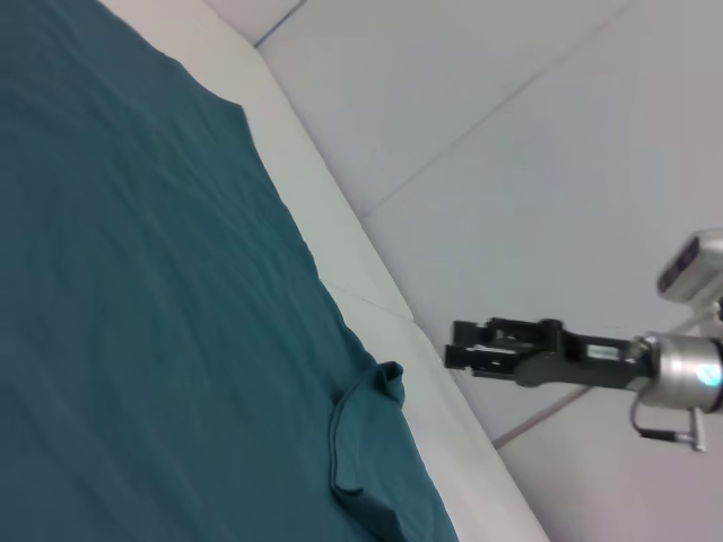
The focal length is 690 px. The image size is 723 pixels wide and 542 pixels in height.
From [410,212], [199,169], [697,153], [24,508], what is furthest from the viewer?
[410,212]

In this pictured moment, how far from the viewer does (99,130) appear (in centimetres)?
48.9

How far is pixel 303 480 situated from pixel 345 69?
788 millimetres

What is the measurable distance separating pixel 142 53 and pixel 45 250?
1.198 ft

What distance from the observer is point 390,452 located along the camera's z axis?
0.535 meters

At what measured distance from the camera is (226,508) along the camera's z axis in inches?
13.60

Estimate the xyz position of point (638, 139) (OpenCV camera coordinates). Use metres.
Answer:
(0.342, -0.164, 0.836)

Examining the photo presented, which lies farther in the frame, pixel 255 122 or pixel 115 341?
pixel 255 122

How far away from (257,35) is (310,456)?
0.866 meters

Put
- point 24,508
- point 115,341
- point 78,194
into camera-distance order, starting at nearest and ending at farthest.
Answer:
point 24,508 < point 115,341 < point 78,194

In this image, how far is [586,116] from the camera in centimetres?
87.3

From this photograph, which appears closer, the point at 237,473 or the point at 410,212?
the point at 237,473

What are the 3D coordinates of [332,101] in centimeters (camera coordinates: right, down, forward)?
(-3.4, -27.3, 107.8)

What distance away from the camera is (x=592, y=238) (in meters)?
0.850

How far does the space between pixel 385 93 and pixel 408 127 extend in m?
0.070

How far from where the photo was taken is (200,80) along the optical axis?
0.782m

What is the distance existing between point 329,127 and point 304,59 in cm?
12.9

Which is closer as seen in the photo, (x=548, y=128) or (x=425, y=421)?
(x=425, y=421)

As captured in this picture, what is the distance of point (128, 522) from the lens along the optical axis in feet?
0.941

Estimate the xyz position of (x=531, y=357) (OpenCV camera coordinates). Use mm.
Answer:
(142, 66, 555)

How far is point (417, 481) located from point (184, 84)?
0.450 m

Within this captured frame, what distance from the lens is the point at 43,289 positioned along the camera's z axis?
33.3 centimetres

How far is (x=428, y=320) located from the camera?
94.0 cm
